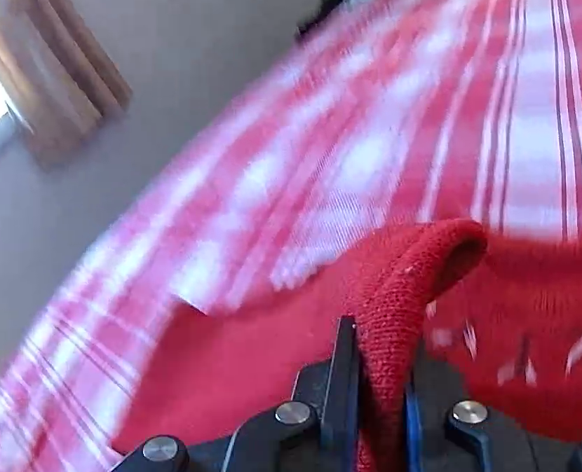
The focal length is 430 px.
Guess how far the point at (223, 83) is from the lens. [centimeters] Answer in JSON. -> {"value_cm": 175.2}
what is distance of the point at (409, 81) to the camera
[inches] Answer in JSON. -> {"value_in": 20.3}
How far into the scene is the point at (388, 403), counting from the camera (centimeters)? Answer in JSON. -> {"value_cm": 9.3}
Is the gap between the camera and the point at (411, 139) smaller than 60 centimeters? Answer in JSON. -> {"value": true}
